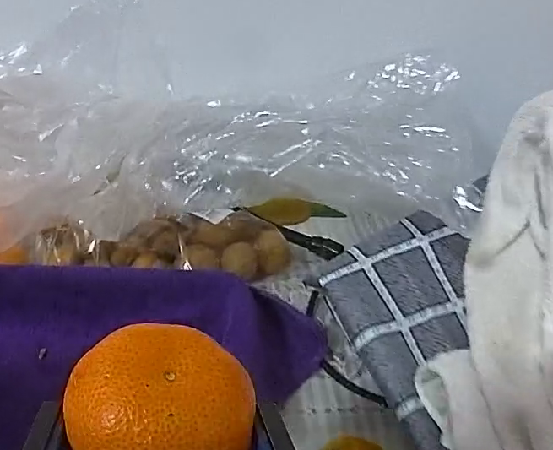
Find the distance between point x=446, y=233 and the camera. Measure in cm.
30.0
From this vantage point, how far off is point x=266, y=111 in cm?
26.1
how far is it point x=108, y=214 to point x=446, y=233
Measure in cm.
19.8
Measured from the camera, is point x=156, y=352 farther than point x=314, y=129? Answer yes or no.
no
If I'm looking through this camera, how far away is point x=486, y=334 in cm?
24.3
What is the direct line distance between point x=314, y=129 and point x=486, y=334 in cm?
13.2
